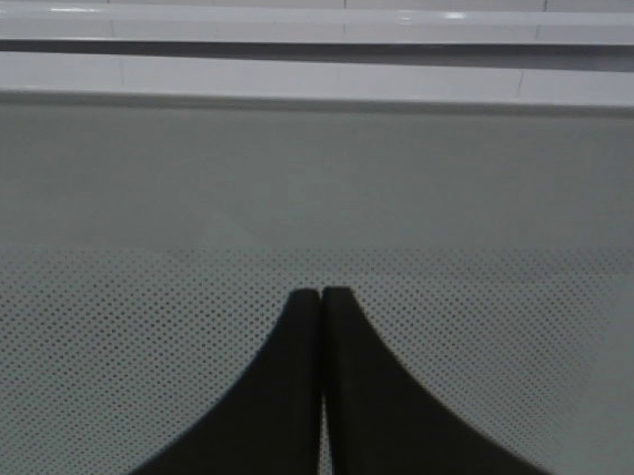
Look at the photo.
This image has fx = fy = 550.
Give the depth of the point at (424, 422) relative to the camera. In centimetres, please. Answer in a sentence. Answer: The point at (424, 422) appears at a camera distance of 7.2 centimetres.
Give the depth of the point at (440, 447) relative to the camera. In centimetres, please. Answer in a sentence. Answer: The point at (440, 447) appears at a camera distance of 6.5 centimetres.
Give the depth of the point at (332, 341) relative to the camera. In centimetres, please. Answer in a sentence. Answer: The point at (332, 341) appears at a camera distance of 9.6 centimetres.
